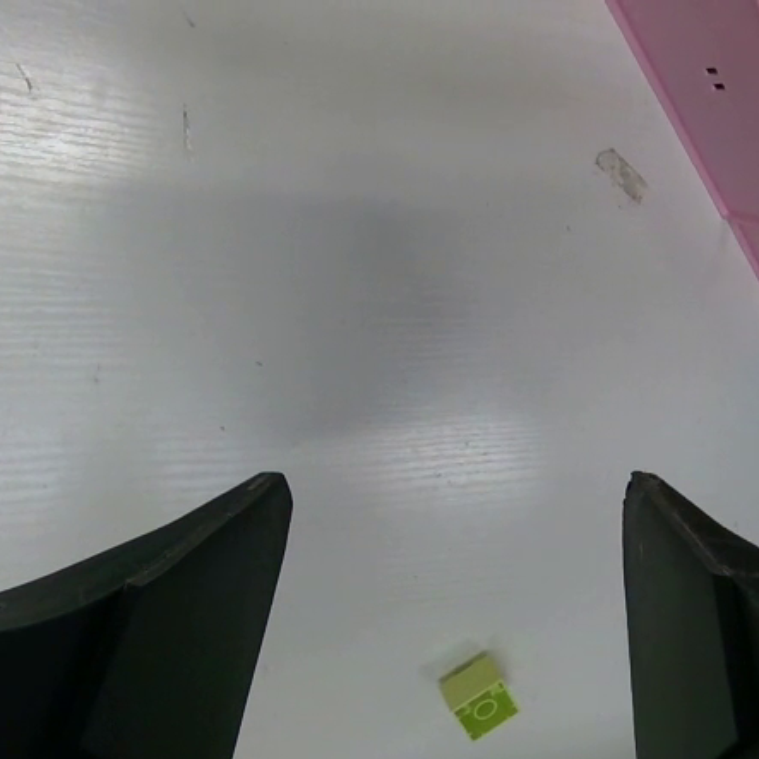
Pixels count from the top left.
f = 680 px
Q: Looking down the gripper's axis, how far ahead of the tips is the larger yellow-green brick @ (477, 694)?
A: About 29 millimetres.
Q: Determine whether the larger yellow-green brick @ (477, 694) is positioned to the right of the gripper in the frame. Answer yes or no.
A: Yes.
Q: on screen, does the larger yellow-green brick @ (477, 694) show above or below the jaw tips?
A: Below.
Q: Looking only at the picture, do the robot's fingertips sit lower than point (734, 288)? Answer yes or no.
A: Yes.
